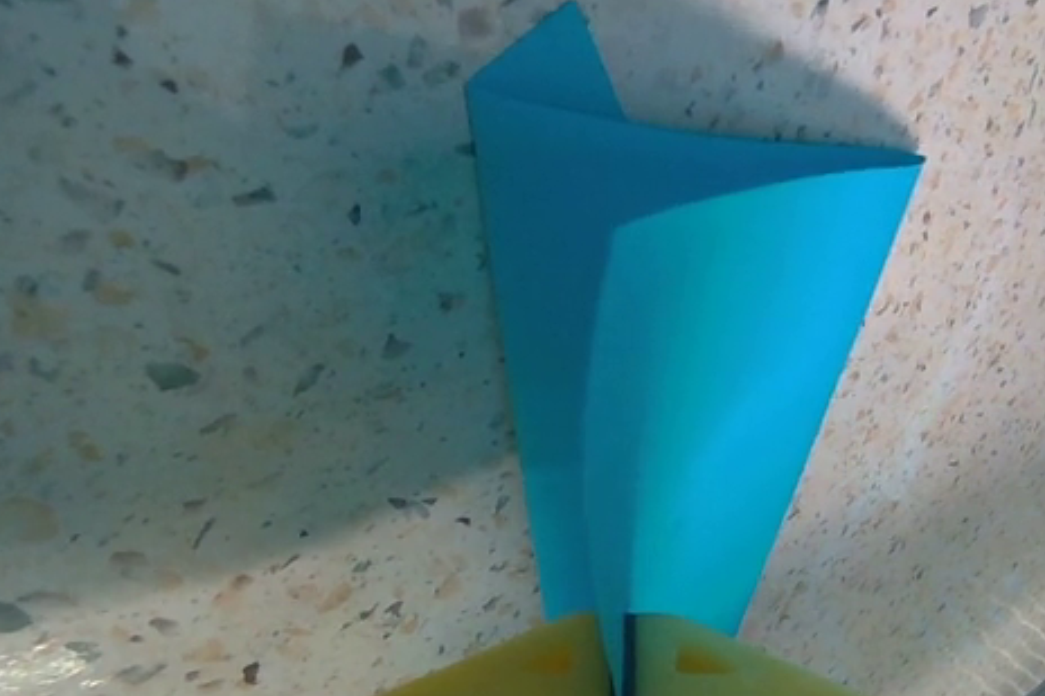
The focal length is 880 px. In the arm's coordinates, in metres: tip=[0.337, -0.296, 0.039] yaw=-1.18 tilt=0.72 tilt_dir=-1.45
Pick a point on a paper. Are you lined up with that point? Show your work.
Paper: at (681, 336)
Going straight down, the gripper lands at: (482, 504)
Offset right in the image ≈ 0.027 m
Offset up in the image ≈ 0.018 m
Image right, in the arm's axes = (cos(yaw), sin(yaw)) = (cos(-1.18), sin(-1.18)) = (0.381, -0.925)
Image up, in the arm's axes = (-sin(yaw), cos(yaw)) = (0.925, 0.381)
Move = offset right * image right + offset up * image up = 0.027 * (0.381, -0.925) + 0.018 * (0.925, 0.381) = (0.027, -0.018) m
Goal = tip + move = (0.337, -0.296) + (0.027, -0.018) = (0.364, -0.314) m
Length of the move = sqrt(0.027^2 + (-0.018)^2) = 0.032 m
Lined up (within 0.02 m)? 0.032 >= 0.02, so no
